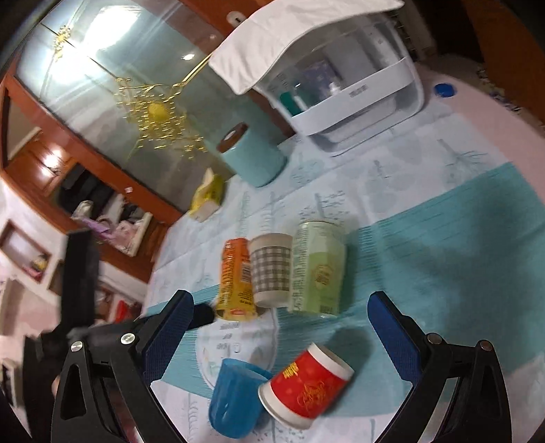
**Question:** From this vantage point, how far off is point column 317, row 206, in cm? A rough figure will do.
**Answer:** 34

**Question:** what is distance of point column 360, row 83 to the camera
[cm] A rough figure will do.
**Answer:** 25

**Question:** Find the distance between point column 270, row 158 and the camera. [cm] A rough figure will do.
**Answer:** 47

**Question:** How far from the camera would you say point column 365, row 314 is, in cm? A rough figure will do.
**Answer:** 20

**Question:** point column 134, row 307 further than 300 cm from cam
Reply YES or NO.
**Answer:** NO

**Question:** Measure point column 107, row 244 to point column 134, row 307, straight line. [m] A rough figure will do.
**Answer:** 0.53

